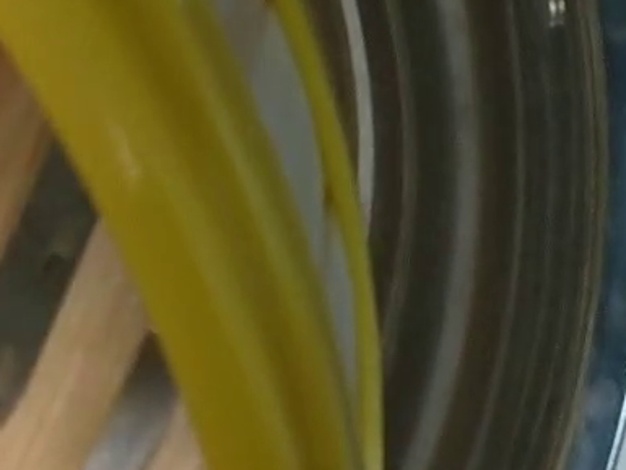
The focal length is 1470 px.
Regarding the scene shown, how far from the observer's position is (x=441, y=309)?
20.9 cm

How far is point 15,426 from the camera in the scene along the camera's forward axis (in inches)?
5.72

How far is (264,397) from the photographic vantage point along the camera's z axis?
0.083 m

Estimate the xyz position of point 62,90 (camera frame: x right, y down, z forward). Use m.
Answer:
(-0.012, -0.007, 0.073)

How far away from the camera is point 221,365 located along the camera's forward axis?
0.082 metres

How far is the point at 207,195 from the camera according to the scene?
0.077 meters

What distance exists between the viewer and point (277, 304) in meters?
0.083

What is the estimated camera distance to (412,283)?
0.697 feet

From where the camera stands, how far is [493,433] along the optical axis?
202 mm

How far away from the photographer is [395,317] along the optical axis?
0.705ft

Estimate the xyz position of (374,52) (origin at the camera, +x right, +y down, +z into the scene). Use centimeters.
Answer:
(0.9, -2.6, 21.1)
